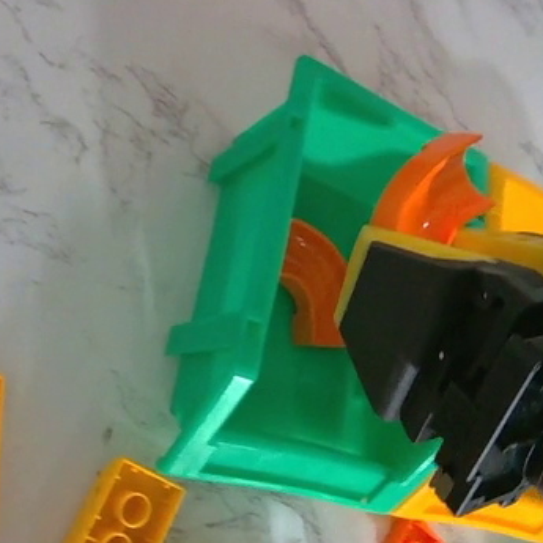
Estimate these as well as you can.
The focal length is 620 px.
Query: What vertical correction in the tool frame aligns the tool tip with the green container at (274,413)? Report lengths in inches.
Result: Move the gripper 6.3 inches down.
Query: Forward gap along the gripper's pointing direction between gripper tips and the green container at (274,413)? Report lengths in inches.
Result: Looks like 6.1 inches.
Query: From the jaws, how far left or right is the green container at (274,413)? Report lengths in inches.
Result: I'd say 0.3 inches to the right.
